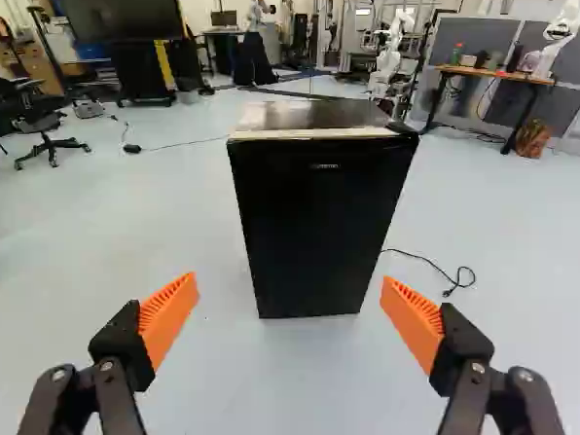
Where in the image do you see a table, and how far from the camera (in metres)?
(496, 75), 2.338 metres

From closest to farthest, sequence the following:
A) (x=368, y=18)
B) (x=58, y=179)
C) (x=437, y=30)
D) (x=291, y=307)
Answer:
1. (x=291, y=307)
2. (x=58, y=179)
3. (x=437, y=30)
4. (x=368, y=18)

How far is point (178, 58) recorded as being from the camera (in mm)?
4224

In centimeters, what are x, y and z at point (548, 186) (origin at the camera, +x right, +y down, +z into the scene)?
(231.2, -27.9, 201.9)

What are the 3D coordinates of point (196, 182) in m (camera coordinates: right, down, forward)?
(-0.826, -0.302, 2.065)

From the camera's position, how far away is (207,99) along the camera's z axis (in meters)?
4.777

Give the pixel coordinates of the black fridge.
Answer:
(321,220)

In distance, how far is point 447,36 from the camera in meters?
2.734

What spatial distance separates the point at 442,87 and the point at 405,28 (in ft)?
2.586

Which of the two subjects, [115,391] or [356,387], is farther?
[356,387]

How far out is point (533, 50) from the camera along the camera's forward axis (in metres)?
2.301

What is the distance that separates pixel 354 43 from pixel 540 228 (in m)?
6.646

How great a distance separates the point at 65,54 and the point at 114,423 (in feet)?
20.825

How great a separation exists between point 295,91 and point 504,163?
4034 mm

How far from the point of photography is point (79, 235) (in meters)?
1.484

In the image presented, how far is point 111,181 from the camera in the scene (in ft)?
6.849

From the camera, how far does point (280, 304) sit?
0.971 m

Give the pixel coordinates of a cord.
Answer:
(448,293)

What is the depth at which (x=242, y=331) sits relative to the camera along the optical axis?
0.975m

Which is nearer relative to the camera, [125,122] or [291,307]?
[291,307]
